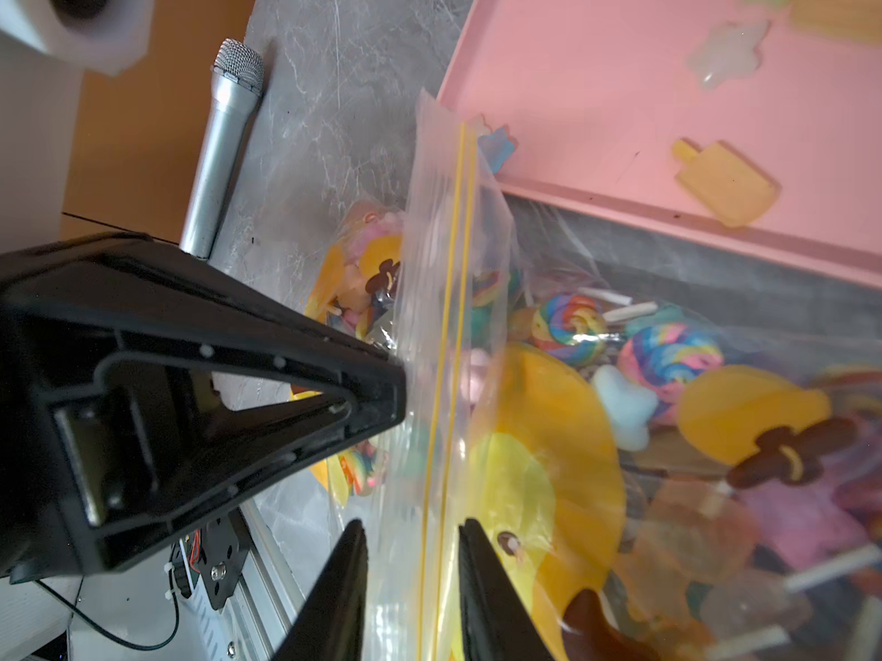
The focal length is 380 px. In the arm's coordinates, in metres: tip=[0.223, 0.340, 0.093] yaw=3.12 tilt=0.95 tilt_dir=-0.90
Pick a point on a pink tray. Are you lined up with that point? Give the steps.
Pink tray: pixel (841, 117)
Going straight down, the gripper lands at: (495, 510)
Gap right in the picture ≈ 0.099 m
Gap up in the picture ≈ 0.110 m
Picture right, in the arm's axes = (cos(yaw), sin(yaw)) = (cos(3.12), sin(3.12)) = (-1.000, 0.022)
Picture up, in the arm's axes = (-sin(yaw), cos(yaw)) = (-0.022, -1.000)
Move = gap right × picture right + gap up × picture up = 0.099 × (-1.000, 0.022) + 0.110 × (-0.022, -1.000) = (-0.101, -0.108) m
Goal = tip + move = (0.223, 0.340) + (-0.101, -0.108) = (0.122, 0.232) m
Length of the move = √((-0.101)² + (-0.108)²) = 0.148 m
Lined up (within 0.02 m)? 0.148 ≥ 0.02, so no
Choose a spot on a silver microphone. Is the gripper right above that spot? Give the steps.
Silver microphone: pixel (239, 63)
Going straight down, the gripper lands at: (495, 510)
Gap right in the picture ≈ -0.263 m
Gap up in the picture ≈ 0.338 m
Picture right, in the arm's axes = (cos(yaw), sin(yaw)) = (cos(3.12), sin(3.12)) = (-1.000, 0.022)
Picture up, in the arm's axes = (-sin(yaw), cos(yaw)) = (-0.022, -1.000)
Move = gap right × picture right + gap up × picture up = -0.263 × (-1.000, 0.022) + 0.338 × (-0.022, -1.000) = (0.256, -0.344) m
Goal = tip + move = (0.223, 0.340) + (0.256, -0.344) = (0.479, -0.004) m
Length of the move = √(0.256² + (-0.344)²) = 0.429 m
Lined up (within 0.02 m)? 0.429 ≥ 0.02, so no
